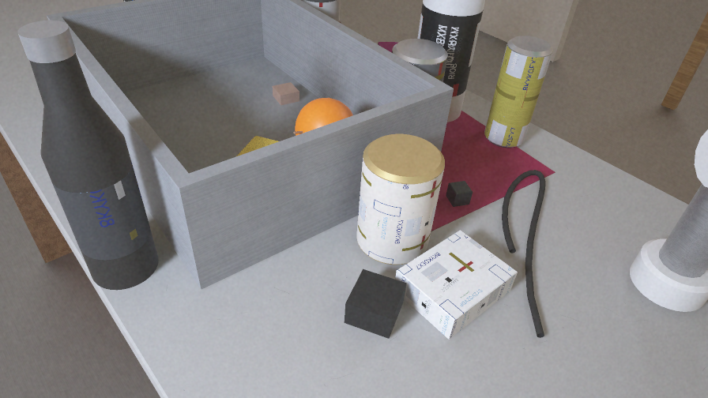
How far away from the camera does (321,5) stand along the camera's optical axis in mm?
725

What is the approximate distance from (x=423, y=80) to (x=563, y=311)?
0.272 metres

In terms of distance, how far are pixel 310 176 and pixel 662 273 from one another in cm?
33.5

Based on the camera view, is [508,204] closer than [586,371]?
No

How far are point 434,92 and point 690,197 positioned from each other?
66.22 inches

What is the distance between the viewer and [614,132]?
210.5 centimetres

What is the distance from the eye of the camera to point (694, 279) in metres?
0.466

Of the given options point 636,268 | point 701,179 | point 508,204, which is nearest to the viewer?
point 701,179

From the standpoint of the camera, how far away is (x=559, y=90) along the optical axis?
7.741 feet

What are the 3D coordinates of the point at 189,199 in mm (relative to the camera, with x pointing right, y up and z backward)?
(-130, 0, -404)

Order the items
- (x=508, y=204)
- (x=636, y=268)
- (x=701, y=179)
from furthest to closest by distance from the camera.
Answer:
(x=508, y=204) > (x=636, y=268) > (x=701, y=179)

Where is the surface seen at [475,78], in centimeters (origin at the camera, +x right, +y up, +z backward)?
(56.8, 56.5, -240.5)

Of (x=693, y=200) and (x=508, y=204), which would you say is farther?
(x=508, y=204)

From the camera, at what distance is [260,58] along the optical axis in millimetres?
828

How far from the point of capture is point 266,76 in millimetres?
784

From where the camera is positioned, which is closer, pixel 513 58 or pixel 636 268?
pixel 636 268

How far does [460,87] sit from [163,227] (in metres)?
0.415

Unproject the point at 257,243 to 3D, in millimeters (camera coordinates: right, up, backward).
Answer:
(-91, -42, -483)

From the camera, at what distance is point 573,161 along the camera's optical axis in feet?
2.169

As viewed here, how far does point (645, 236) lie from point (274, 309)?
40.5cm

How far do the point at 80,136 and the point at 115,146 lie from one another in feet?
0.088

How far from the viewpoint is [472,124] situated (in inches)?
28.16

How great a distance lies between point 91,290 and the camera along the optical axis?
53.26 inches
